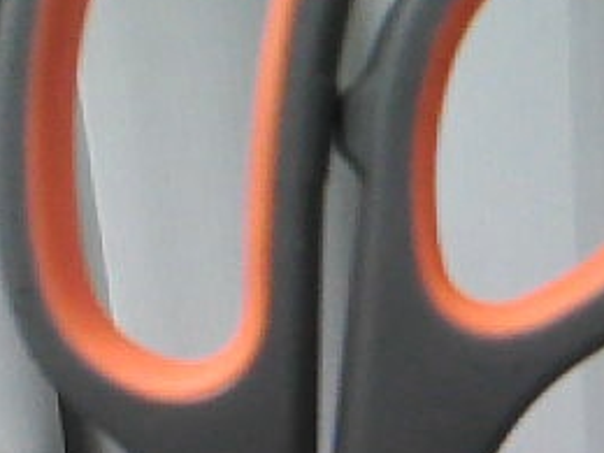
Between the point at (502,235) and the scissors at (358,247), which is further from where the shot was taken? Answer in a sentence.
The farther one is the point at (502,235).
Between the point at (558,238) and the point at (140,289), which is further from where the shot was taken? Answer in a sentence.
The farther one is the point at (140,289).
Between the point at (593,240) and the point at (475,317), which is further from where the shot was taken? Answer in a sentence.
The farther one is the point at (593,240).
Between the point at (498,354) and the point at (451,108), which is further from where the shot was taken? Answer in a sentence.
The farther one is the point at (451,108).
The scissors at (358,247) to the point at (498,354), how far? Tell me briefly.
Straight line: 1.7cm.
Estimate the true distance between the point at (593,240) and the point at (475,317). Tell me briefly.
About 25.2cm.
How far do you reckon the point at (451,108) is from the point at (502,235)? Tell me briefly.
Close to 4.4cm.
Tell me how far it is between the point at (140,289) and the point at (558,238). Tell me briefly.
16.7cm
